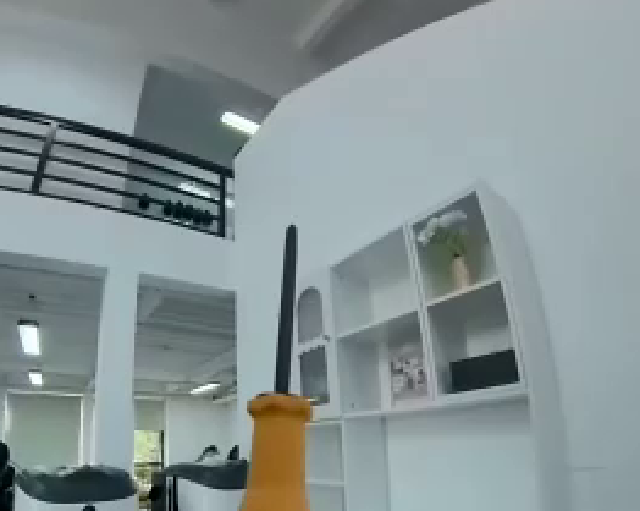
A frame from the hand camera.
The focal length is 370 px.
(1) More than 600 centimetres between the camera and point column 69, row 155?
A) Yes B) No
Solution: B)
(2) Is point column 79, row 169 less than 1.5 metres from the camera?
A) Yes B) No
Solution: B)
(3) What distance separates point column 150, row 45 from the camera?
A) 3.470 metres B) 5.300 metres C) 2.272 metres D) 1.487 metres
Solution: A)
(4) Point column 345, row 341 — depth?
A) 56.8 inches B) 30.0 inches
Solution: A)
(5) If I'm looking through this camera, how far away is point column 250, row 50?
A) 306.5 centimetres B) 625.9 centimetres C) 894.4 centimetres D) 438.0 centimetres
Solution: D)
